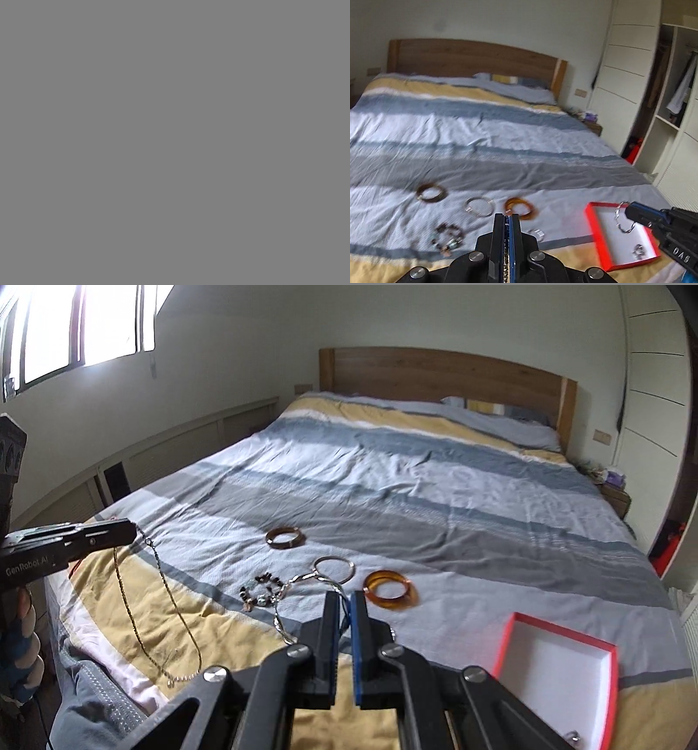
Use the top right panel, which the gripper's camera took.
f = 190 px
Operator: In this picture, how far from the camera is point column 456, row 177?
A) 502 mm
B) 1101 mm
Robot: A) 502 mm
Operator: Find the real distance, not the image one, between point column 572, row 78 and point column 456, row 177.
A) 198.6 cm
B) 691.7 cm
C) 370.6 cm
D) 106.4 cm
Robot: A) 198.6 cm
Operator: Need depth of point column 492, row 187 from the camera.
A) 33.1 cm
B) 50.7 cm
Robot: B) 50.7 cm
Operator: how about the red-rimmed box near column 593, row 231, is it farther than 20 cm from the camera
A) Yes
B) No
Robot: A) Yes
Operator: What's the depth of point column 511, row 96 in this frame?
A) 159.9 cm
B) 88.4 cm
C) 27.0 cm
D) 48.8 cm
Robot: A) 159.9 cm
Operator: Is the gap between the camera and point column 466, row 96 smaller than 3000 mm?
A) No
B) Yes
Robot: B) Yes
